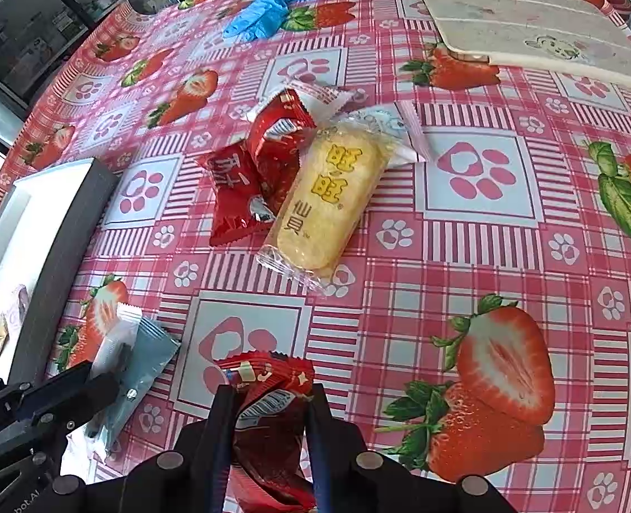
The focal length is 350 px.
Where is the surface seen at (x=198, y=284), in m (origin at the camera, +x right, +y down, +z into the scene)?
(-0.071, 0.016, 0.203)

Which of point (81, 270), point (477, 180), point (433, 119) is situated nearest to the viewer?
point (477, 180)

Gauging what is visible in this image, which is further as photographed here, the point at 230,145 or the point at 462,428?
the point at 230,145

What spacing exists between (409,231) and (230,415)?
130 mm

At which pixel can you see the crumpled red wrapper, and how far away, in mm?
(267, 427), 101 mm

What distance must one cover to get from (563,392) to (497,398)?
0.036m

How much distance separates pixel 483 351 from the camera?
144 mm

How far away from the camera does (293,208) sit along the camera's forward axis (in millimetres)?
183

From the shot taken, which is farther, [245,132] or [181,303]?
[245,132]

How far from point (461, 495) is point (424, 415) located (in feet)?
0.260

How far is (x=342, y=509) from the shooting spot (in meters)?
0.063

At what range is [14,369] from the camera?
0.181 m

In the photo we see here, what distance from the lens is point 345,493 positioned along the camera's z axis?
0.067 metres

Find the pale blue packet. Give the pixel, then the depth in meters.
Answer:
(143, 366), 0.172 meters

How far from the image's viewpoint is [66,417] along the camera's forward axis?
123mm

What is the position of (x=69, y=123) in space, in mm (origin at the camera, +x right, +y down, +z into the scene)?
(-358, -220, 401)

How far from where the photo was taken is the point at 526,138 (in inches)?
7.36

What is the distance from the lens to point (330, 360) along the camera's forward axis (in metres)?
0.162

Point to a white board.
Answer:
[531, 27]

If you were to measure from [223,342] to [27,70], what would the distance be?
5.483 feet
